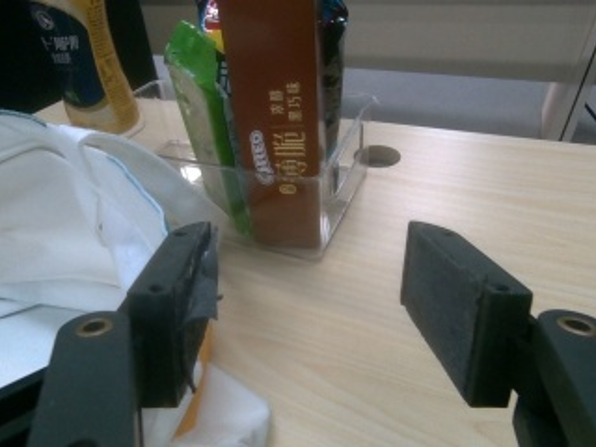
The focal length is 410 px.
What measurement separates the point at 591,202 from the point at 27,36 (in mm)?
1551

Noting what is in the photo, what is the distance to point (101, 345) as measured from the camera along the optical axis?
60 mm

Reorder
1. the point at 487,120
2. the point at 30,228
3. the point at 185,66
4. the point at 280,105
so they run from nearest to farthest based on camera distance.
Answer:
the point at 280,105 → the point at 185,66 → the point at 30,228 → the point at 487,120

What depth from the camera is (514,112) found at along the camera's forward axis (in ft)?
6.191

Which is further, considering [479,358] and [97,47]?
[97,47]

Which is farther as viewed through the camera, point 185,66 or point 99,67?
point 99,67

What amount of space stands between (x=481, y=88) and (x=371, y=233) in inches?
82.43

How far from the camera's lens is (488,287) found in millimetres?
72

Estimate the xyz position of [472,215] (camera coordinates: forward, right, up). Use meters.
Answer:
(0.355, 0.148, 0.007)

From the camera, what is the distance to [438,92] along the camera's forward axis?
2119mm

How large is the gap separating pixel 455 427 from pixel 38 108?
1565 mm

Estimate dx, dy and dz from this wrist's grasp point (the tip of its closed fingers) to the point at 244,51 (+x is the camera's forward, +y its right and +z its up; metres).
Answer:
(0.118, -0.032, 0.106)

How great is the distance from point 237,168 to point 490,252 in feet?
0.663

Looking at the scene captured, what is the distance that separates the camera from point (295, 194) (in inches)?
11.23

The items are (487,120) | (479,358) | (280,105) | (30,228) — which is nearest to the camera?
(479,358)

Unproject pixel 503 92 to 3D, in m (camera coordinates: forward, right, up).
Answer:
(2.056, 1.010, 0.647)

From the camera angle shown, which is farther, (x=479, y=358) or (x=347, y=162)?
(x=347, y=162)

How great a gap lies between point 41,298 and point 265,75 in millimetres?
223

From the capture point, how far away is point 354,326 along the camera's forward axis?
0.886 feet

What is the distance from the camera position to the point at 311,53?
0.750 ft

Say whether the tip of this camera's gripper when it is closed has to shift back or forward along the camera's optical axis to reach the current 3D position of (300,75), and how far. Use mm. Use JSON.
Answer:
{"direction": "forward", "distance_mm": 124}

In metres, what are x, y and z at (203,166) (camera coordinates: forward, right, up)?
(0.296, -0.070, 0.042)

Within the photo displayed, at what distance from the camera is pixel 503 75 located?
138.7 centimetres

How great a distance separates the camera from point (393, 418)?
8.74 inches

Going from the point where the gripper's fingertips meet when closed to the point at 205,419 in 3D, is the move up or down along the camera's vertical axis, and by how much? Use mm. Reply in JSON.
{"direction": "down", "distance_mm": 98}

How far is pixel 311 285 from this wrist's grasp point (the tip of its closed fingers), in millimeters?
192
